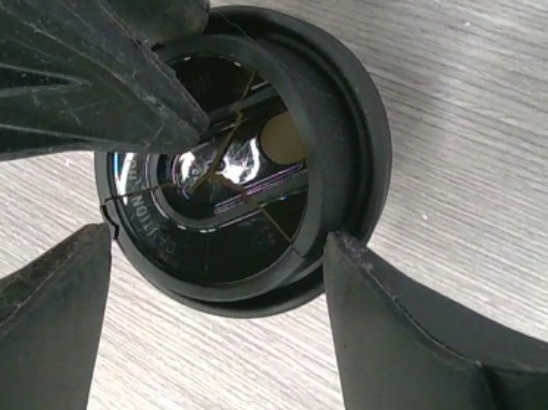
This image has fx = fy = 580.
Q1. the depth at pixel (350, 153)?
A1. Relative to the camera, pixel (350, 153) sits at a depth of 148 mm.

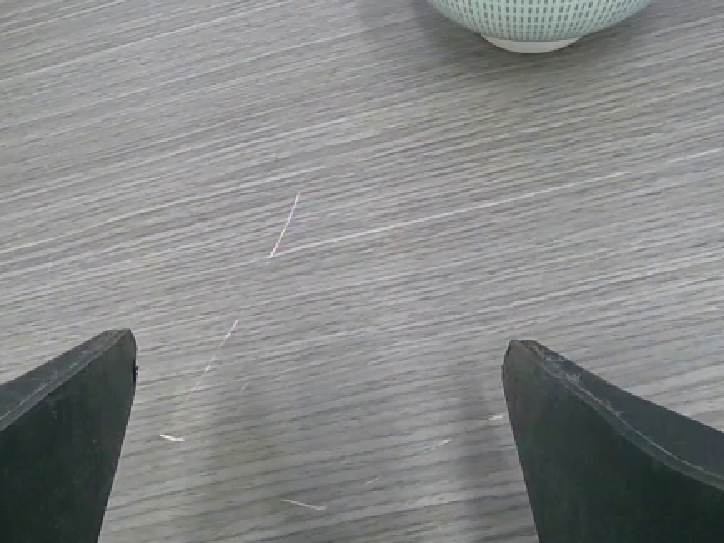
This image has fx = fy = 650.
Q2. the depth at pixel (190, 423)?
A2. Relative to the camera, pixel (190, 423) sits at a depth of 201 mm.

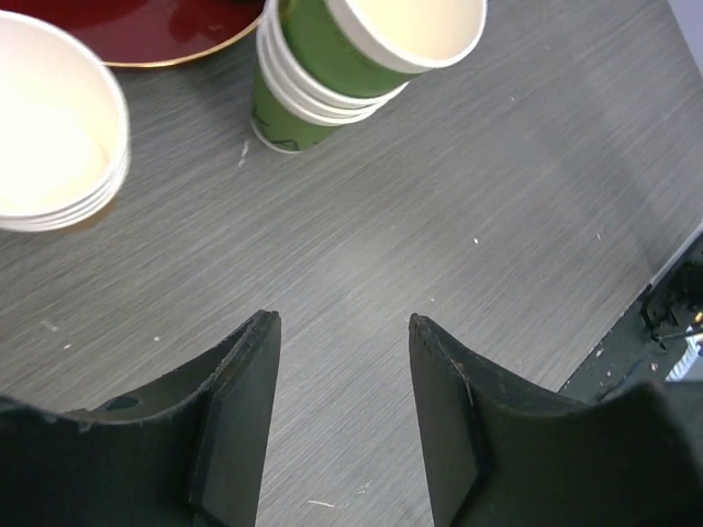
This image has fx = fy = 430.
Q3. the depth at pixel (517, 191)?
A3. Relative to the camera, pixel (517, 191) sits at a depth of 468 mm.

